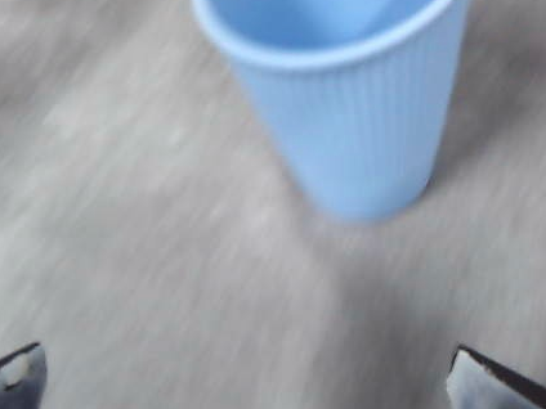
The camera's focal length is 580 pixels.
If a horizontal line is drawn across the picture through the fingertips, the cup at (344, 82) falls above it.
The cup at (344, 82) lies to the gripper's right.
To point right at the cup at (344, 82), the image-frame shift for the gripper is up.
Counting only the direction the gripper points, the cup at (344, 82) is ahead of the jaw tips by 4.5 centimetres.
